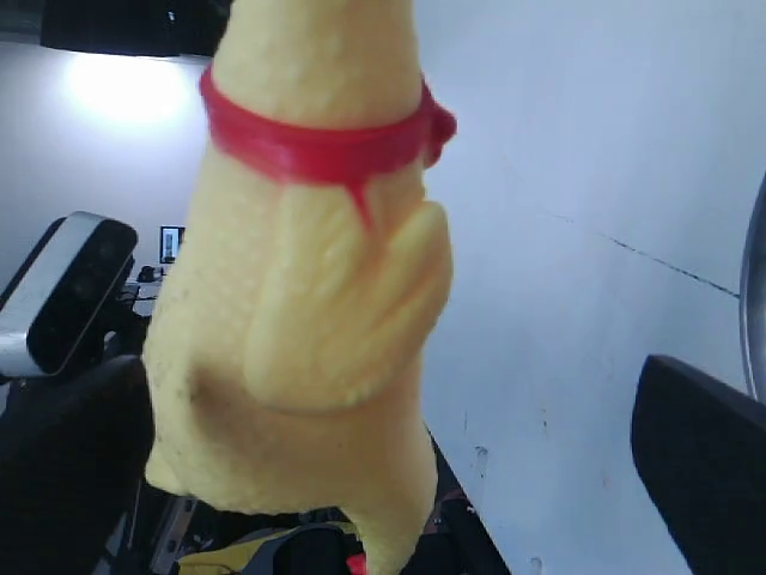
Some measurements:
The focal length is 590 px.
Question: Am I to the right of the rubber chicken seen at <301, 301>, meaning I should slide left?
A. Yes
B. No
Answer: A

